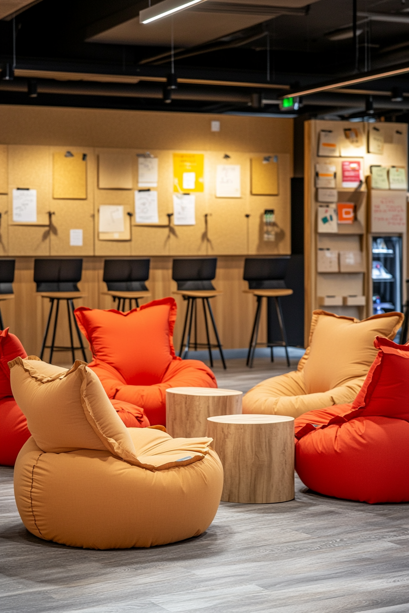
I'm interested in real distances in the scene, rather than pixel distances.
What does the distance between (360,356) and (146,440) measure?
1617 millimetres

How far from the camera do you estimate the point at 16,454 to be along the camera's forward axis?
4.87 meters

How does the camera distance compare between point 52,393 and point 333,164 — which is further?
point 333,164

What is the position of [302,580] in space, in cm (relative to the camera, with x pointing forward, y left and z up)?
(312, -36, -101)

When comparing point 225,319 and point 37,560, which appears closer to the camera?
point 37,560

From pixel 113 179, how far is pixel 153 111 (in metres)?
1.12

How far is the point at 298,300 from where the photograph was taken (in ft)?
35.9

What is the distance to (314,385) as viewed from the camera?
5363 millimetres

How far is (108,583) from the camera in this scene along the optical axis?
3061 millimetres

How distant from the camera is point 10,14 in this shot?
25.2 feet

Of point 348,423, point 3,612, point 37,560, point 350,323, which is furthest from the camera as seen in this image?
point 350,323

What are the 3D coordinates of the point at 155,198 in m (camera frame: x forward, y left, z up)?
(10.35, 0.60, 1.33)

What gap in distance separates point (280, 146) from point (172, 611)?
348 inches

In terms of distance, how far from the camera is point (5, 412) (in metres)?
4.91

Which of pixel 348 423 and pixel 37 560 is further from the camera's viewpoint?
pixel 348 423

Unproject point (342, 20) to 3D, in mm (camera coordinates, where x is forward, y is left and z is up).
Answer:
(9773, -1595, 3308)

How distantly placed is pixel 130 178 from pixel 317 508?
22.4 feet

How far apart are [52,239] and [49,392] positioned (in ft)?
21.7

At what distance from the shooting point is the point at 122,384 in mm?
5621

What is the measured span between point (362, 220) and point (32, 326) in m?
4.40

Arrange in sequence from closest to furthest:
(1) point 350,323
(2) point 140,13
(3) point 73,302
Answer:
1. (1) point 350,323
2. (2) point 140,13
3. (3) point 73,302

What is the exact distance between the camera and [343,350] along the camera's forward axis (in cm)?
517

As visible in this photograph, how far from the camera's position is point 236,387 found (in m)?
7.82
